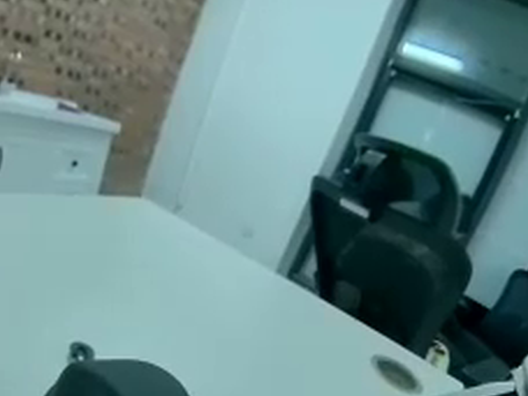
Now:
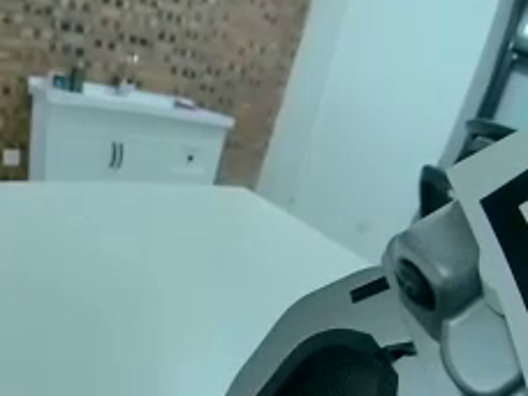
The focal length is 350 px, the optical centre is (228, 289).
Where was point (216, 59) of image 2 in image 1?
[103, 60]
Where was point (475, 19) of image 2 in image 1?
[360, 36]
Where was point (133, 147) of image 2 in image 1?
[13, 151]
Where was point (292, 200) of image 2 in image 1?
[180, 206]
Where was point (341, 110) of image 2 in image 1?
[227, 118]
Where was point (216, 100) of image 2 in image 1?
[101, 104]
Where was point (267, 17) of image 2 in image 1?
[157, 21]
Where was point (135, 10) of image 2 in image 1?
[22, 5]
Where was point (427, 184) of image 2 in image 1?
[319, 194]
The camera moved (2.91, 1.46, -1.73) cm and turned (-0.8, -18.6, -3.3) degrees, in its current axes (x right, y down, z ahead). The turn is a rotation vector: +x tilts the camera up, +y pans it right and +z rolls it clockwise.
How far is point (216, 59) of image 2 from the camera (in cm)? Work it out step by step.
Match in image 1: (103, 60)
Lens distortion: too large to triangulate
Depth by eye: about 199.1 cm
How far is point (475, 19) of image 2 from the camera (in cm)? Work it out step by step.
Match in image 1: (360, 36)
Lens distortion: too large to triangulate
Depth by eye: about 133.8 cm
